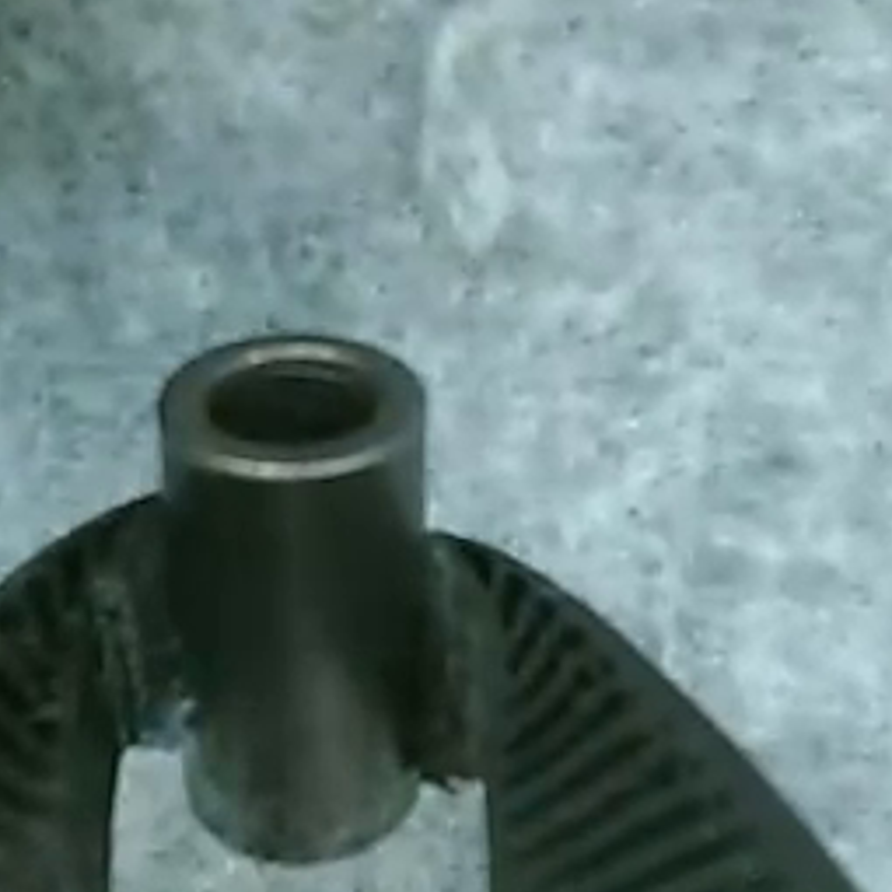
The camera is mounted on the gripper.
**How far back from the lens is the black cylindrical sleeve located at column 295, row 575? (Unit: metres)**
0.108 m

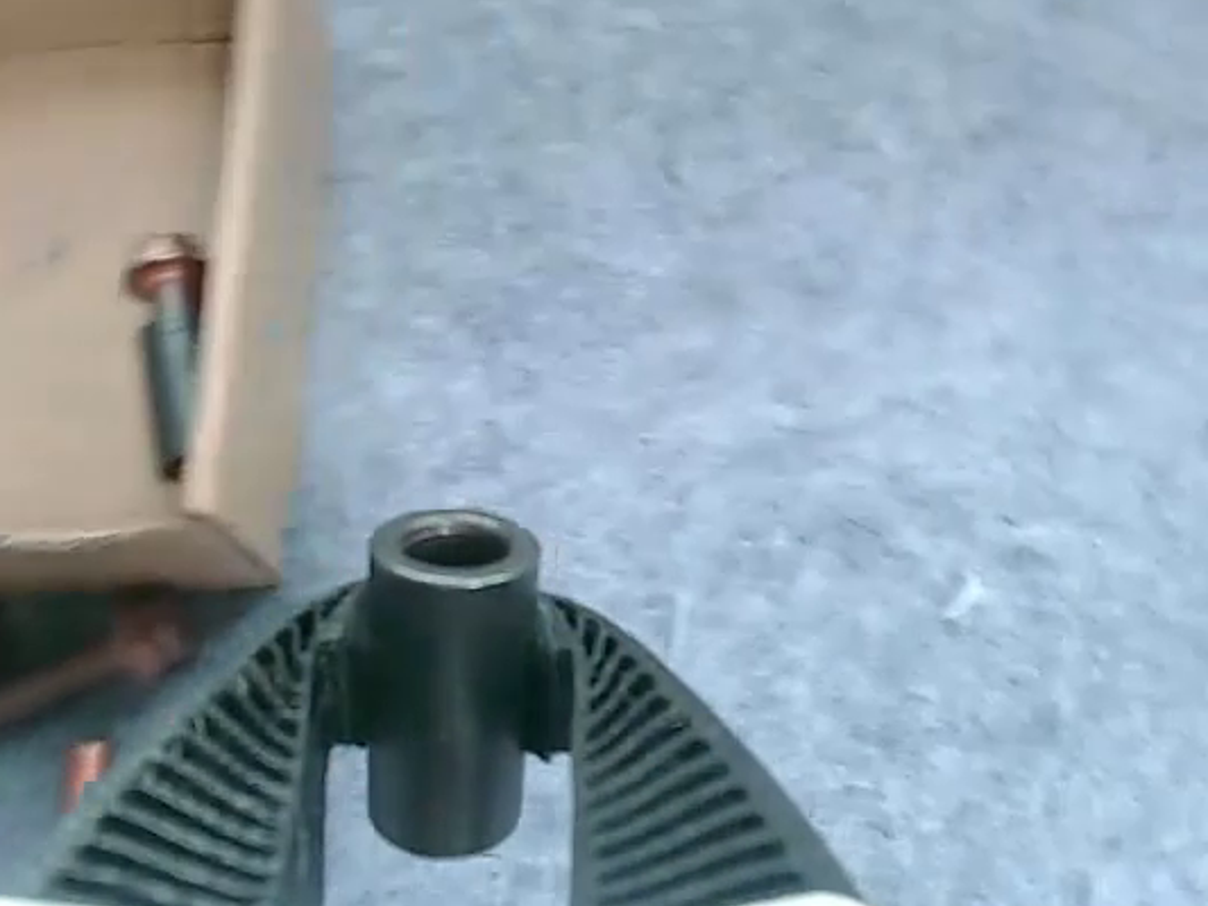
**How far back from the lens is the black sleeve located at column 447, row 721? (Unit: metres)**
0.110 m

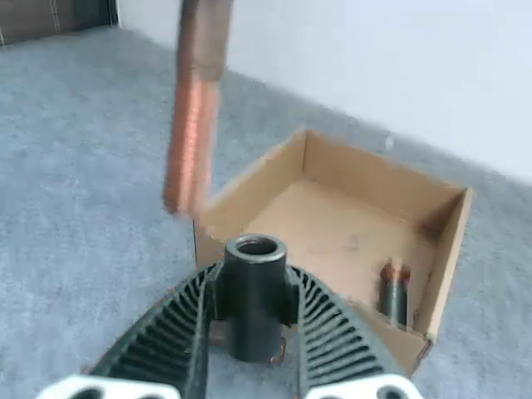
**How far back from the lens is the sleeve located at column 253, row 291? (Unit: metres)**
0.106 m

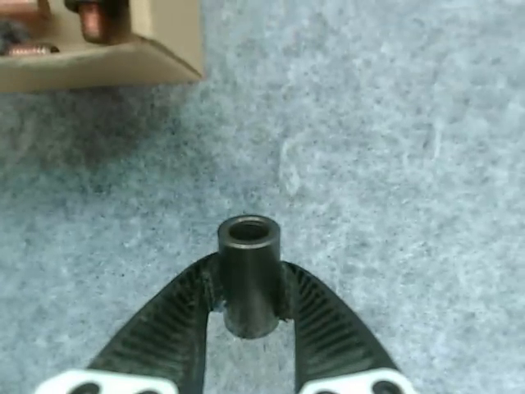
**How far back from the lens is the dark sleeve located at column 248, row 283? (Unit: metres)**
0.110 m

